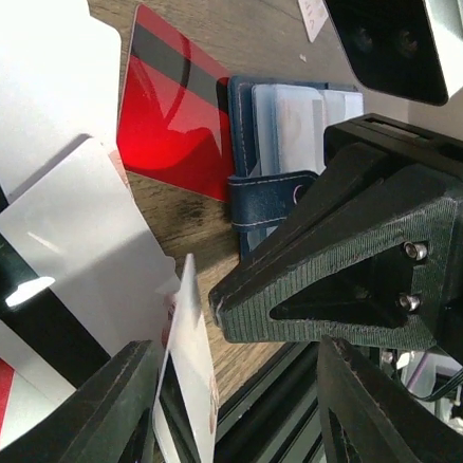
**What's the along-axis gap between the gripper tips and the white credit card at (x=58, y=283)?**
1.8 centimeters

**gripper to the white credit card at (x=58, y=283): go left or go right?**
left

